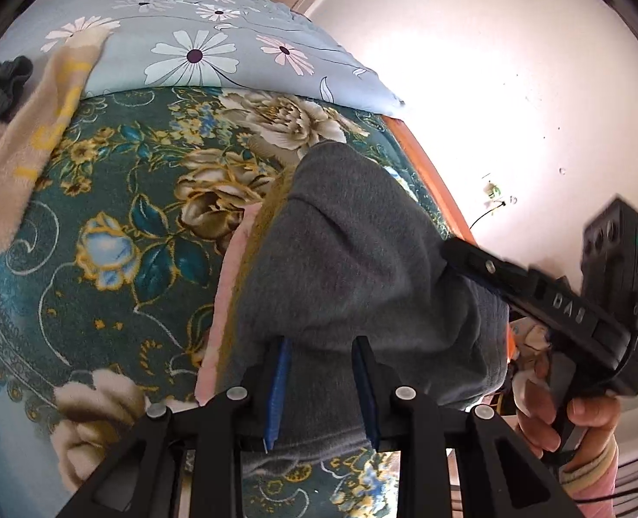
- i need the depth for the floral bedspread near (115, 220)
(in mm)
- 219 mm.
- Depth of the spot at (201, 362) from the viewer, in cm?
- 21.7 cm.
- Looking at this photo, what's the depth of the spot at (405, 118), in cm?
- 81.0 cm.
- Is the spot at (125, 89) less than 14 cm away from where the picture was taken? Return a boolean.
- False
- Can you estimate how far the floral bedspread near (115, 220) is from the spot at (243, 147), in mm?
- 213 mm.
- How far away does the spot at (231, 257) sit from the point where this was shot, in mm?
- 251 mm.
